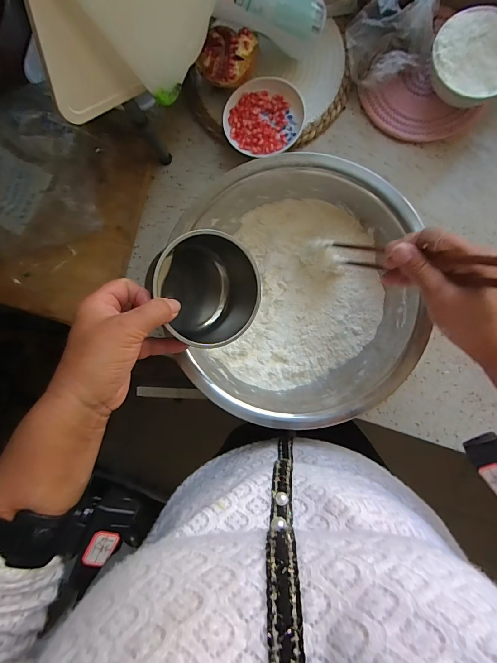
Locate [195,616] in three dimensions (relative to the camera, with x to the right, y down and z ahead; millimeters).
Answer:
(-24, 128, 156)

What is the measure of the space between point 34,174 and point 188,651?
466mm

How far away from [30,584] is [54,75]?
1.276ft

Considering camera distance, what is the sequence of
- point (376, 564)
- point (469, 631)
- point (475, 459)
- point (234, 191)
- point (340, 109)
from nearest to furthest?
1. point (469, 631)
2. point (376, 564)
3. point (475, 459)
4. point (234, 191)
5. point (340, 109)

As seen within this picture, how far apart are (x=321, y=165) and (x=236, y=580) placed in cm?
40.2

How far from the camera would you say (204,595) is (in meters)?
0.165

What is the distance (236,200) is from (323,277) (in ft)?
0.499

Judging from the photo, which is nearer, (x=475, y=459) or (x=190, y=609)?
(x=190, y=609)

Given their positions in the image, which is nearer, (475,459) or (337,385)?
(475,459)

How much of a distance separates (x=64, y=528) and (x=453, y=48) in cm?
65.3

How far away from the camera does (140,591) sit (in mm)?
174

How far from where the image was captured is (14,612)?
0.237 m

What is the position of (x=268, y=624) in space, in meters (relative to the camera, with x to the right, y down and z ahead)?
(0.009, 0.133, 0.157)

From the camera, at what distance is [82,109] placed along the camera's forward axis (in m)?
0.322

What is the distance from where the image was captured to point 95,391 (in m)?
0.249

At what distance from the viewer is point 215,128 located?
1.658 ft

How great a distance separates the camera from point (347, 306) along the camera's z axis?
45.9 cm

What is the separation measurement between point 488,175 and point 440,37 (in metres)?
0.186

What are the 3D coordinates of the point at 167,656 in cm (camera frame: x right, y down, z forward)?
(-3.4, 13.5, 14.3)

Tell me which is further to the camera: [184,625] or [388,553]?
[388,553]

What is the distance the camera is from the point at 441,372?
47.7 centimetres

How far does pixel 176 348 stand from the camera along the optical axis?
33.6 cm

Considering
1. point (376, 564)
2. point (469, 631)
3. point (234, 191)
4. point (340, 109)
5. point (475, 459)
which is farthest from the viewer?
point (340, 109)
